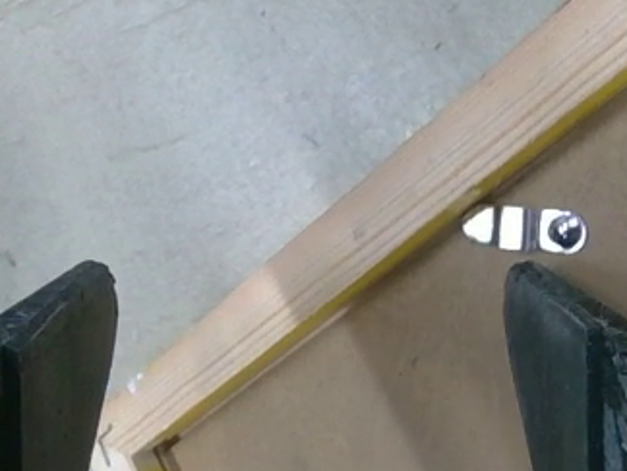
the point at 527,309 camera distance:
13.7 centimeters
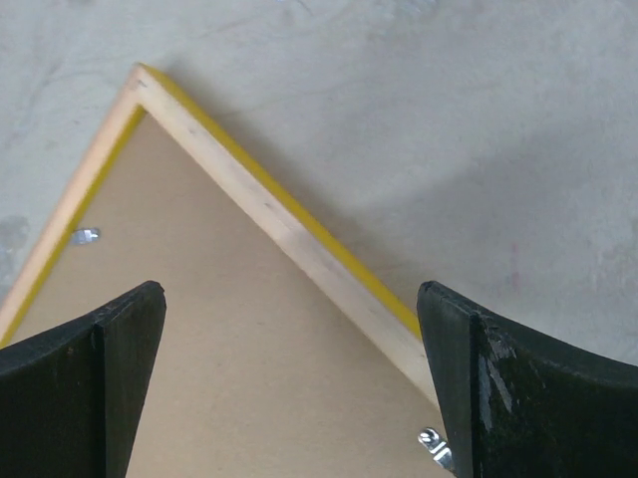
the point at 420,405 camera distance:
18.3 centimeters
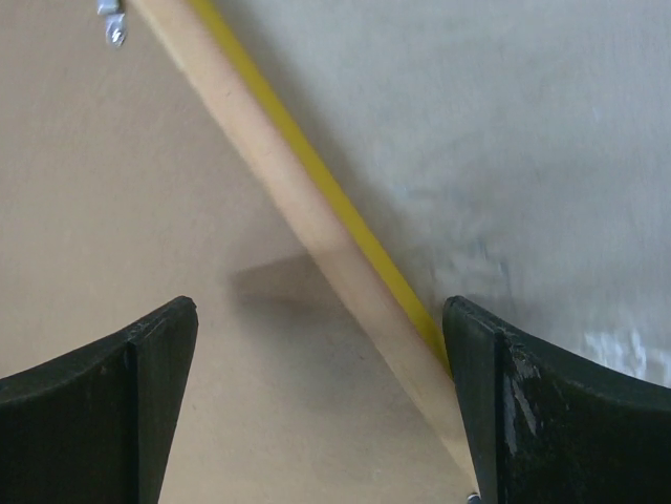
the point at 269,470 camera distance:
18.4 centimeters
